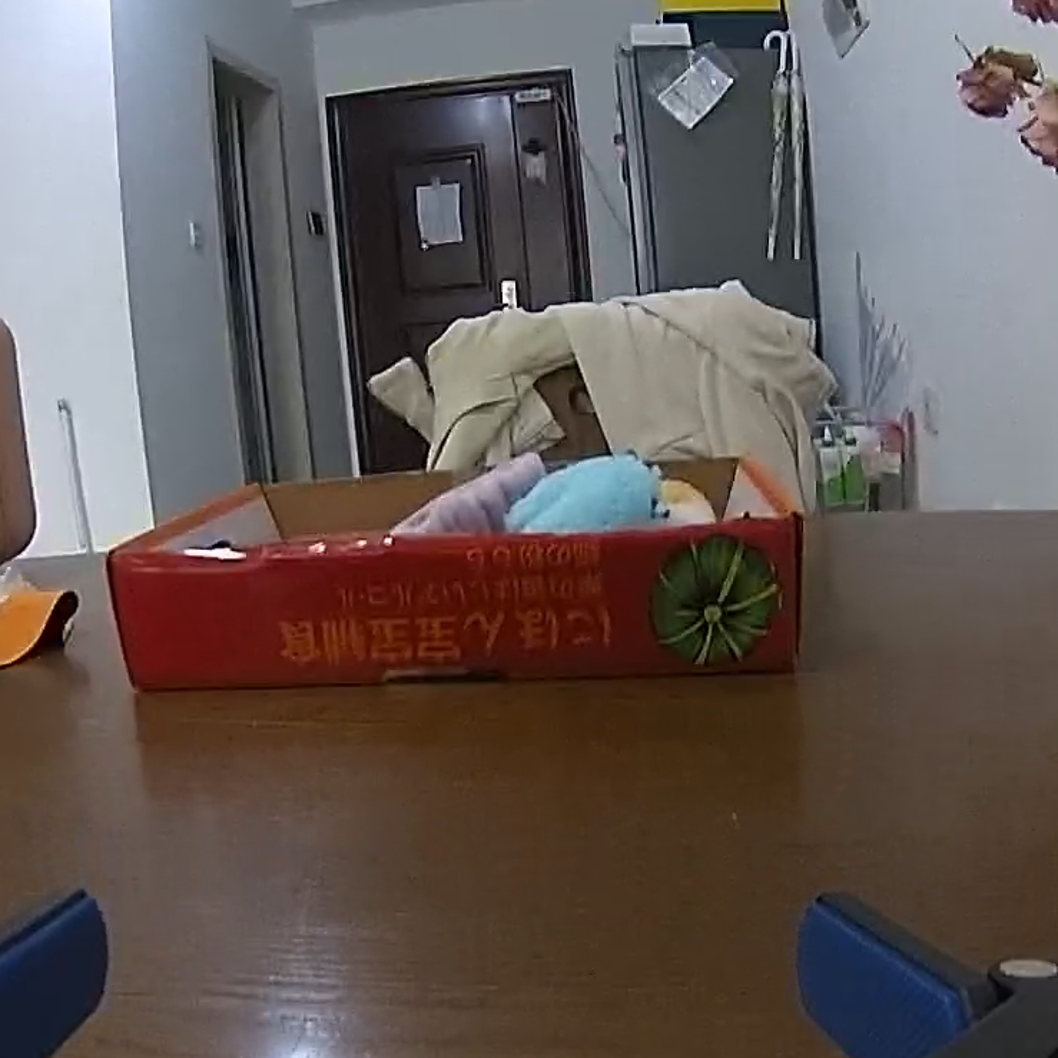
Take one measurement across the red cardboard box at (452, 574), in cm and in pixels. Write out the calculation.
Real size ≈ 31.9 cm
Endpoints: (111, 584), (799, 564)
Apparent size = √((799 − 111)² + (584 − 564)²) = 688 px
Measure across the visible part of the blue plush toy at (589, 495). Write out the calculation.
Real size ≈ 7.7 cm
Endpoints: (515, 504), (657, 487)
Apparent size = √((657 − 515)² + (504 − 487)²) = 143 px
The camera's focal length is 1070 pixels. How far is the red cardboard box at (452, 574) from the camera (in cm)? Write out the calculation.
Depth = focal length × real size / apparent size = 1070 × 31.9 / 688 = 49.6 cm
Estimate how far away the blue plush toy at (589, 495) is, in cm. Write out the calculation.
Depth = focal length × real size / apparent size = 1070 × 7.7 / 143 = 57.6 cm
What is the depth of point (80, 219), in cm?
277.1
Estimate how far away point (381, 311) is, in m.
4.875
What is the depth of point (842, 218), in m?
2.497
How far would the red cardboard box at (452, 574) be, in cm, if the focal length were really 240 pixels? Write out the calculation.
Depth = focal length × real size / apparent size = 240 × 31.9 / 688 = 11.1 cm
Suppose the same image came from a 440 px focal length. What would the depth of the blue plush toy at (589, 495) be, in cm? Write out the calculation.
Depth = focal length × real size / apparent size = 440 × 7.7 / 143 = 23.7 cm
